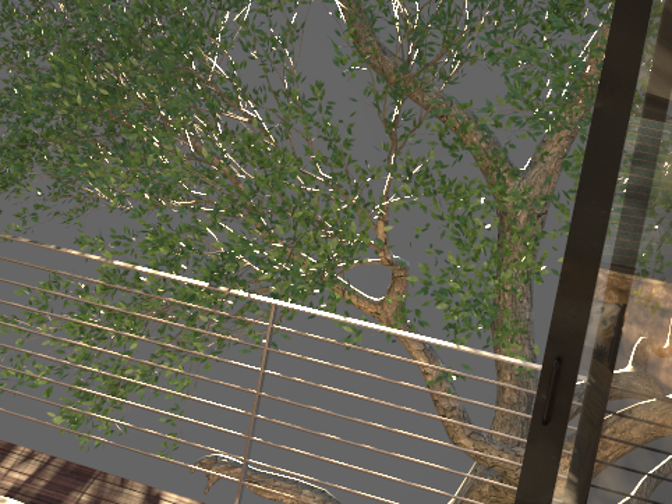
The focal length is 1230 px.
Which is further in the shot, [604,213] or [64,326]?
[64,326]

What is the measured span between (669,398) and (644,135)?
63 cm

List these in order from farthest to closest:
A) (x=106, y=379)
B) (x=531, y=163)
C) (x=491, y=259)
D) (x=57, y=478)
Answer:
(x=531, y=163)
(x=106, y=379)
(x=491, y=259)
(x=57, y=478)

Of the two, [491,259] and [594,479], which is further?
[491,259]

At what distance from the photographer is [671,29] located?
9.69 feet

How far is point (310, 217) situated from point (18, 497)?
3.17 m

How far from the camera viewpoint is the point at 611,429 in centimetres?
306

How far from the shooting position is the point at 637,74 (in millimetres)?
2974

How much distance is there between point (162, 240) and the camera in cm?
743

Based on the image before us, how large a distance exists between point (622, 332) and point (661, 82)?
61 centimetres

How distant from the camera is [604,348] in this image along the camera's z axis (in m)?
3.05

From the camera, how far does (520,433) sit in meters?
12.2

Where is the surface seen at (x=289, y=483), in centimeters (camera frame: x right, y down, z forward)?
(-49, 236, 1273)

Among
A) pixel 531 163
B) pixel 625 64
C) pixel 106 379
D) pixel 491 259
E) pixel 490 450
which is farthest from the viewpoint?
pixel 531 163

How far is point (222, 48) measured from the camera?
8.19 meters

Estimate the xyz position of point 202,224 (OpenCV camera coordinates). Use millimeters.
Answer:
(-808, -166, 7434)

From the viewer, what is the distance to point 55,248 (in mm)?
4649

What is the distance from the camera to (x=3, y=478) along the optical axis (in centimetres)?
432

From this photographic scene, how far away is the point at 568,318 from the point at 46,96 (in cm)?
735

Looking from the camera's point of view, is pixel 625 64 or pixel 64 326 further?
pixel 64 326

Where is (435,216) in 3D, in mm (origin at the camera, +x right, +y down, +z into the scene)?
(598, -218, 7469)

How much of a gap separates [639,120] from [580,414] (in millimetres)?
730

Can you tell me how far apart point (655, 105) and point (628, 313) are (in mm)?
507
